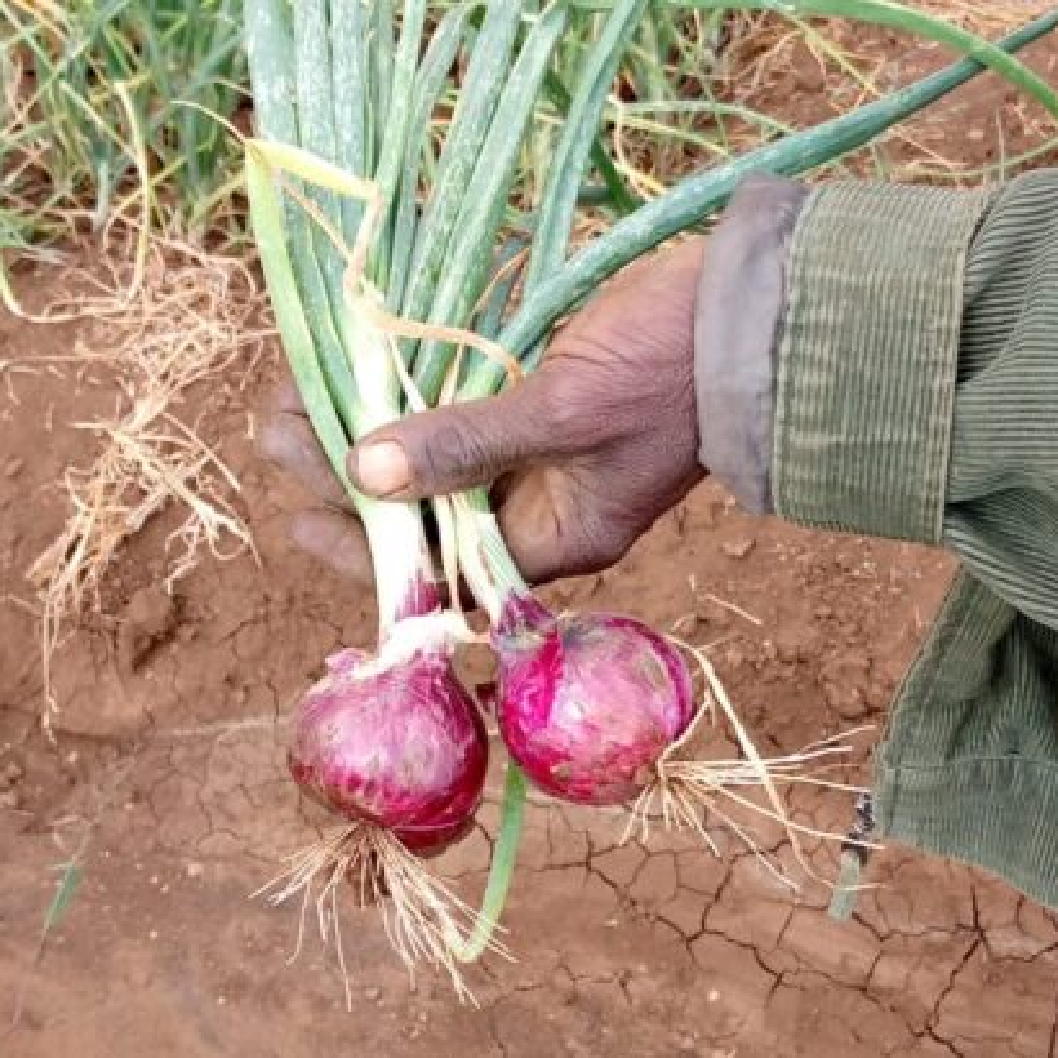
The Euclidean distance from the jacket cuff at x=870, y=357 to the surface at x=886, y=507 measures 4.9 centimetres.
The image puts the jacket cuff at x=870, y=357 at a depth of 64.6 centimetres.
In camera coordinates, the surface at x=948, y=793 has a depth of 78.0 centimetres.
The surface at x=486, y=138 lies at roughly 83.6 centimetres from the camera.
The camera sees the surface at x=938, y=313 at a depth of 63.9 centimetres.
